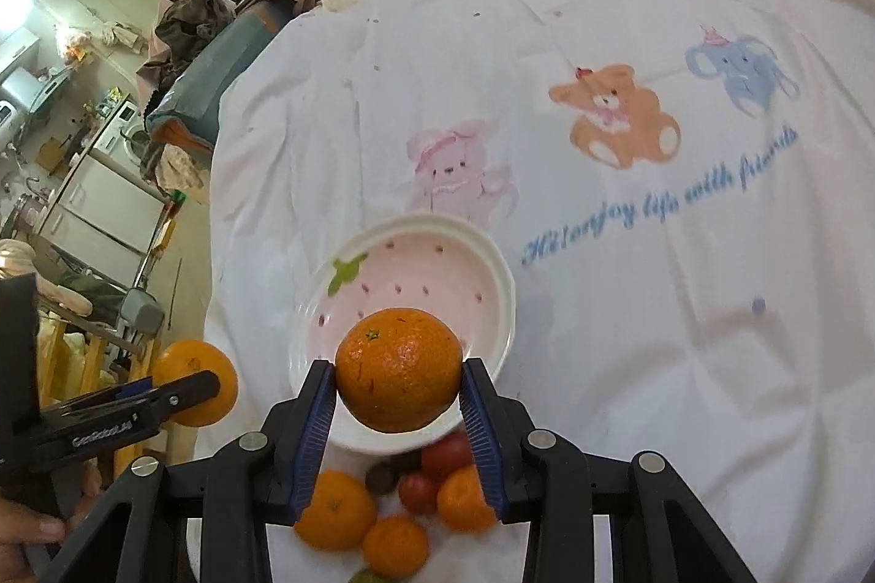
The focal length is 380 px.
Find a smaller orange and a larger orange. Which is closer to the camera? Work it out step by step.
Smaller orange: pixel (461, 506), depth ≈ 18.9 cm
Larger orange: pixel (397, 365), depth ≈ 10.1 cm
Depths: 10.1 < 18.9
Closer: larger orange
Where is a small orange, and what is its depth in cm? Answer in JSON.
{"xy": [342, 511], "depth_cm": 21.4}
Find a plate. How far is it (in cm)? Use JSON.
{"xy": [431, 263], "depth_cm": 32.1}
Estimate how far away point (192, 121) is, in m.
0.486
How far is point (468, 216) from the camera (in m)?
0.317
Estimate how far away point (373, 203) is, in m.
0.379
